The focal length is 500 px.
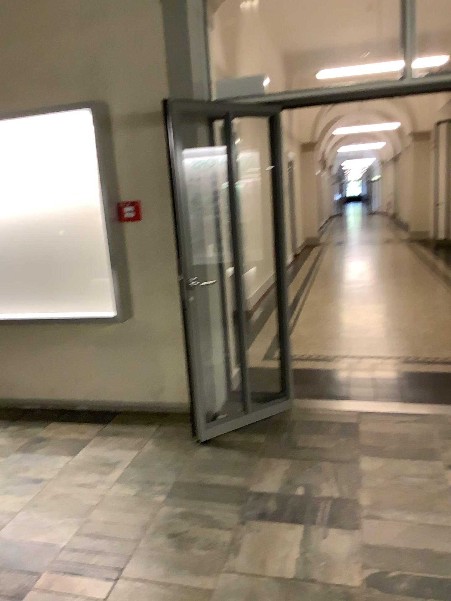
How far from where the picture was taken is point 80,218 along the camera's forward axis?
3.54 m

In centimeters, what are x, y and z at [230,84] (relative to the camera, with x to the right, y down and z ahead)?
(4, -146, 347)

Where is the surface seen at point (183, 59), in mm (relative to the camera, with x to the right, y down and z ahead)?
(-264, -1506, 3188)

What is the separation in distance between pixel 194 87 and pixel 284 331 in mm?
1744

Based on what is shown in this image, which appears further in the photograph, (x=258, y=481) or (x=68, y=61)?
(x=68, y=61)

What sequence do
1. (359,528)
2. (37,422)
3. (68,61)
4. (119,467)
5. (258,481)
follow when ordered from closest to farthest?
(359,528) < (258,481) < (119,467) < (68,61) < (37,422)

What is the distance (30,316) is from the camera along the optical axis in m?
3.77

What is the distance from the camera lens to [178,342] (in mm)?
3611

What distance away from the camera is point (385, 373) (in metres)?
4.27

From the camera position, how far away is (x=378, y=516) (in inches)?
94.5

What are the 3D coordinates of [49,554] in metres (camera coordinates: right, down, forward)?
(-0.81, 1.20, 2.30)

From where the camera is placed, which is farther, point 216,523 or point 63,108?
point 63,108

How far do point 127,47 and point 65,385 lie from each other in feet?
8.13

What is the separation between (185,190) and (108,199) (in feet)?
1.74

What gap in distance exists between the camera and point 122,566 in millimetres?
2191

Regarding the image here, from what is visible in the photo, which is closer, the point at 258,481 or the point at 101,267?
the point at 258,481

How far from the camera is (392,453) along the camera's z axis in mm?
2963

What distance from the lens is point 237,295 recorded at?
3.38 metres

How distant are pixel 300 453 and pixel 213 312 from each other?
3.85ft

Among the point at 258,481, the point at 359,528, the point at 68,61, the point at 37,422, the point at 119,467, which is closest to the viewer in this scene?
the point at 359,528

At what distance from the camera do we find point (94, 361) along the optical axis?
3771 mm

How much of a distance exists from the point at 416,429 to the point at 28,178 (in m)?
3.17

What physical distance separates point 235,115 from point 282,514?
232cm
